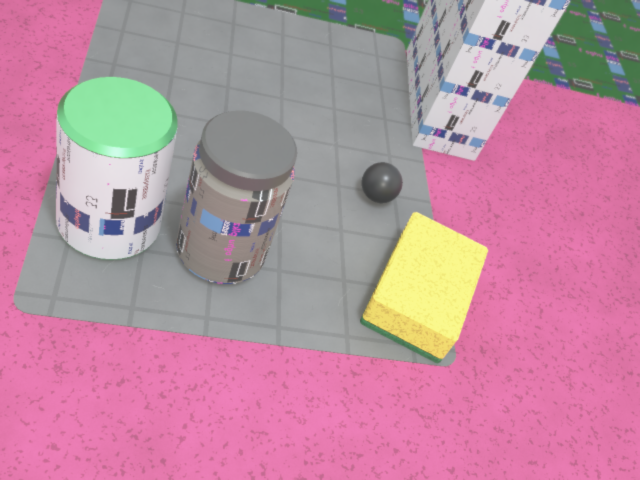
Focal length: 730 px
Farther one, the sponge located at (426, 288) or the spot at pixel (631, 17)?
Answer: The farther one is the spot at pixel (631, 17).
please estimate depth for the ball located at (382, 182)
Answer: 0.610 m, roughly.
What is the direct line distance between the jar located at (235, 196) and the spot at pixel (479, 46)?
Answer: About 0.275 m.
